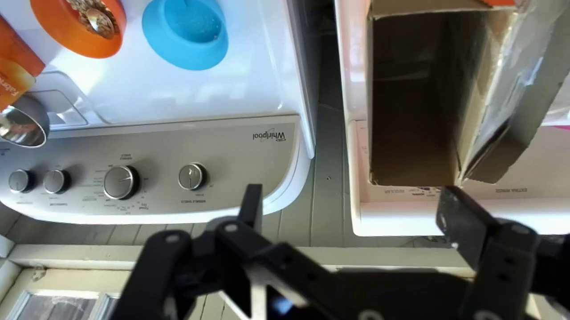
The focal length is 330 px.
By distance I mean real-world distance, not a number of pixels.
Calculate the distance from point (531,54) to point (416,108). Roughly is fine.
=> Approximately 18 centimetres
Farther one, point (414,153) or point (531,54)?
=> Point (414,153)
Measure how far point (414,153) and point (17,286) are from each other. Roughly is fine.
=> Approximately 107 centimetres
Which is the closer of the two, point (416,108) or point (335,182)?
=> Point (416,108)
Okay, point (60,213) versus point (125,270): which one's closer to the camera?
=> Point (60,213)
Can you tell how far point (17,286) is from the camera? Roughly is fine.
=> Approximately 89 centimetres
